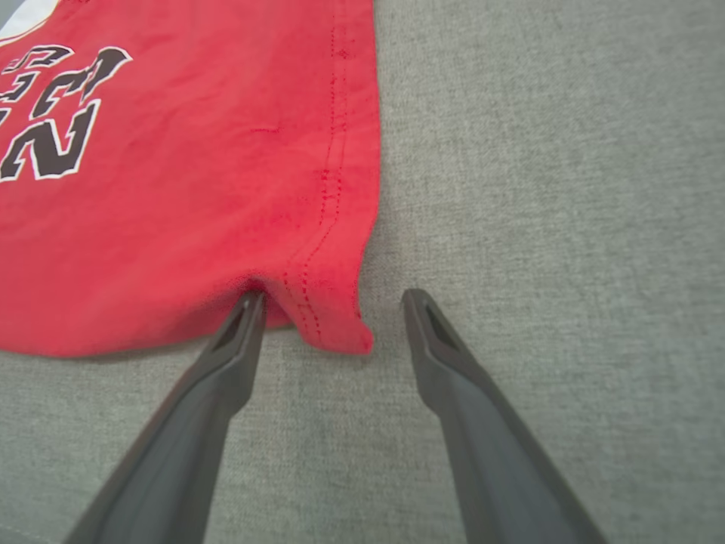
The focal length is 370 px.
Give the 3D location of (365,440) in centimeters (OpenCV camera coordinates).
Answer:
(0.1, 4.6, 10.4)

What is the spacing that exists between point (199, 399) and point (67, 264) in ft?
0.394

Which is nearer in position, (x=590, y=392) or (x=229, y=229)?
(x=590, y=392)

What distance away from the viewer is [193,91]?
0.494ft

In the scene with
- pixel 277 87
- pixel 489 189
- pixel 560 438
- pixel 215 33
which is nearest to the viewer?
pixel 560 438

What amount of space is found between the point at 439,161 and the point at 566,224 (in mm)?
40

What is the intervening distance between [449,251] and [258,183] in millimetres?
67

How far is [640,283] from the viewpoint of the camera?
9.6 centimetres

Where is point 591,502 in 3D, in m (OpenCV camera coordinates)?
(0.052, 0.052, 0.089)

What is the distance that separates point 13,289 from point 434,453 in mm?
186

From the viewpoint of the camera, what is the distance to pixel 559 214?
4.15 inches

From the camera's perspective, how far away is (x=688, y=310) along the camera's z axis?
0.303 feet

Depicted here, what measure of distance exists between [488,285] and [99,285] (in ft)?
0.459

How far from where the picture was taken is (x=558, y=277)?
0.101 m

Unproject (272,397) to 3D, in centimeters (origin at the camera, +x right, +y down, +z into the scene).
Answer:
(-2.7, 3.8, 11.2)

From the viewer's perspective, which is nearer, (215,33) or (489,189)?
(489,189)

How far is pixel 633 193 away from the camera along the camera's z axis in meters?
0.103

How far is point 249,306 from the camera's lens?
0.096 m

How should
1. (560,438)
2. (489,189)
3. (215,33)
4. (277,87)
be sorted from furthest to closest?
(215,33) > (277,87) > (489,189) > (560,438)

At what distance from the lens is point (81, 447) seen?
0.419ft

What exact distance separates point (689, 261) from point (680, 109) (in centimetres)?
4.5

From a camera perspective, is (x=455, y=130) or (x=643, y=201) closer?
(x=643, y=201)

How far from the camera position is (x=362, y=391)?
0.349ft
